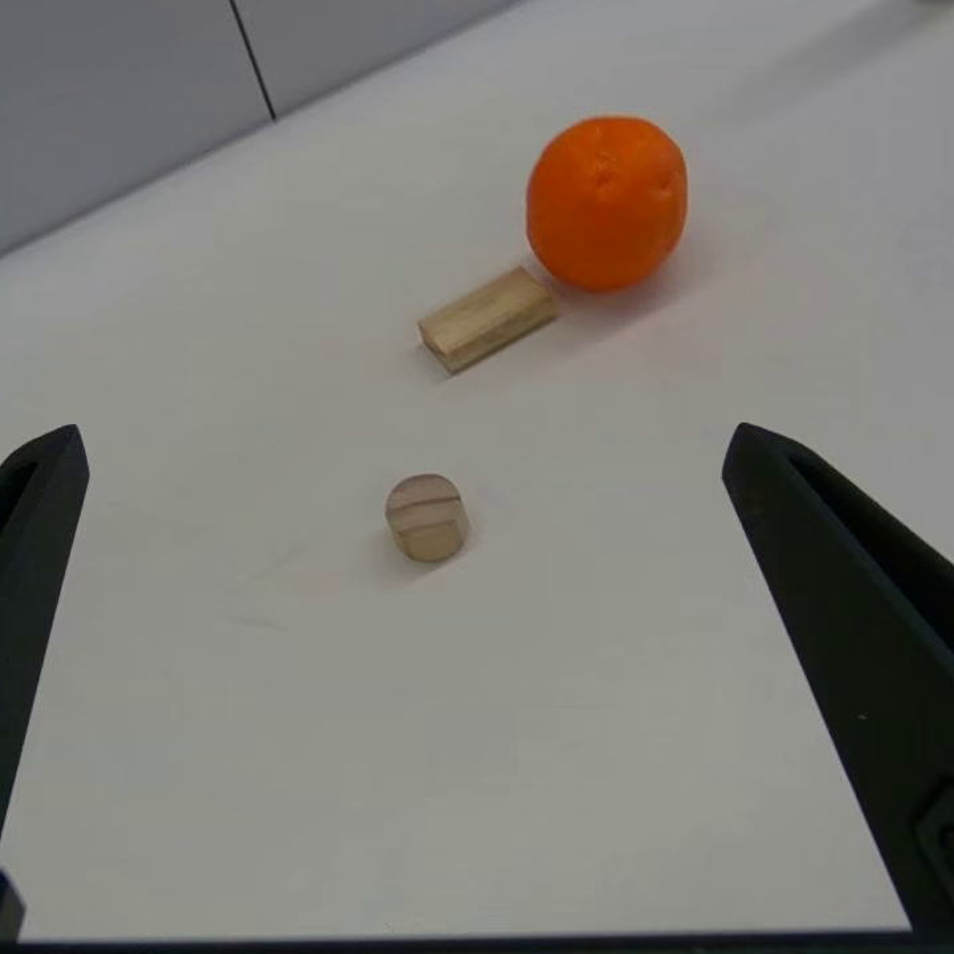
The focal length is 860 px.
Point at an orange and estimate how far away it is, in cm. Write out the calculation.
Location: (608, 180)
Edge pixels: (606, 117), (606, 290)
Size in pixels = 290 - 117 = 173 px
Actual size: about 7.5 cm
Depth = focal length * actual size / size in pixels = 860 * 7.5 / 173 = 37.3 cm
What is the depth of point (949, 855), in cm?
7.7
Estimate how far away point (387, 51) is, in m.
0.593
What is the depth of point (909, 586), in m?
0.091
